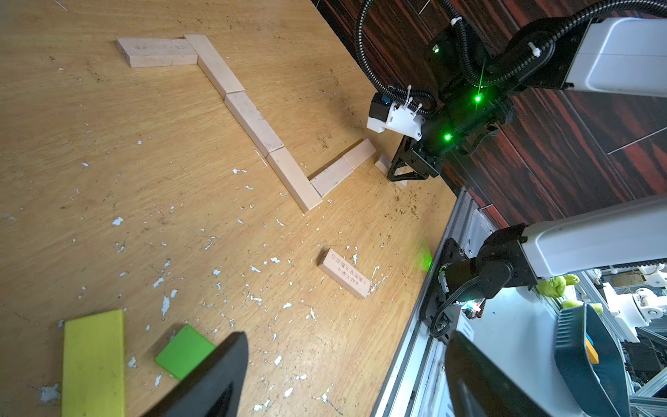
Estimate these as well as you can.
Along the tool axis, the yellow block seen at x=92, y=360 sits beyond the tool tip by 0.038m.
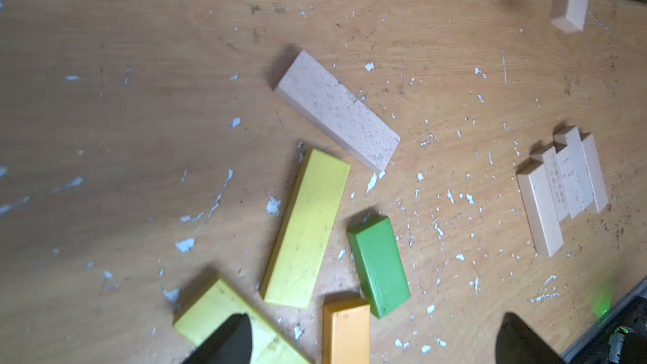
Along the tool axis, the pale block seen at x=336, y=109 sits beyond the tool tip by 0.128m.
